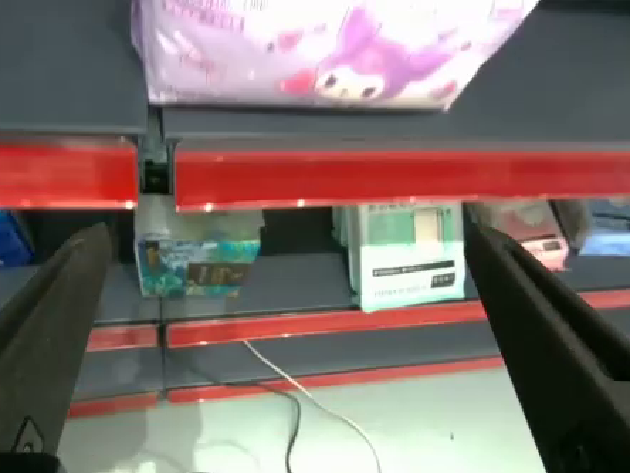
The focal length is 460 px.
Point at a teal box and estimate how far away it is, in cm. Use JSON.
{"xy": [199, 247], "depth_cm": 51.0}
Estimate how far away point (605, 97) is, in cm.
35.2
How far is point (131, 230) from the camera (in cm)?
69.6
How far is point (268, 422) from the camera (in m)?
1.070
